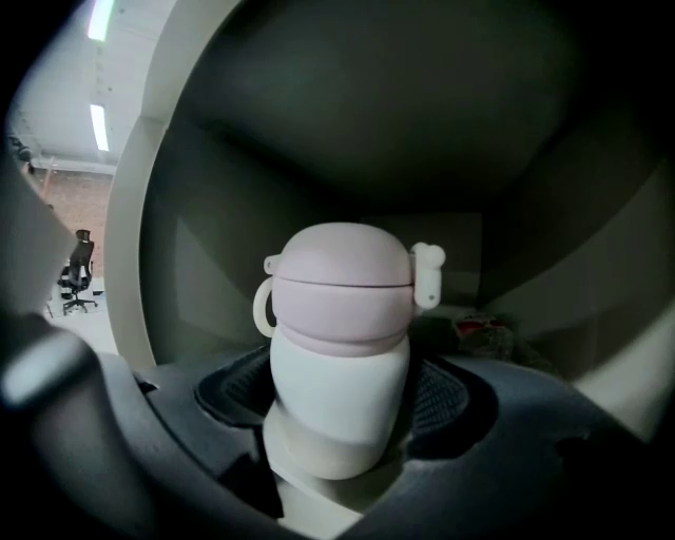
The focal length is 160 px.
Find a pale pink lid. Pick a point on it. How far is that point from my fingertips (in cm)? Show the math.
Where the fingertips would meet: pixel (329, 341), depth: about 10.7 cm
Pale pink lid: pixel (327, 253), depth: about 5.7 cm
Forward = object depth - fingertip depth = 5.7 - 10.7 = -5.0 cm
Right of the fingertips: about 0.3 cm
Down from the fingertips: about -5.8 cm
Straight-line distance = sqrt(forward^2 + right^2 + down^2) = sqrt((-5.0)^2 + 0.3^2 + (-5.8)^2) = 7.7 cm
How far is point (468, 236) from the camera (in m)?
0.276
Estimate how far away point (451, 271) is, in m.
0.297
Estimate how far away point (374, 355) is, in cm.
5.6
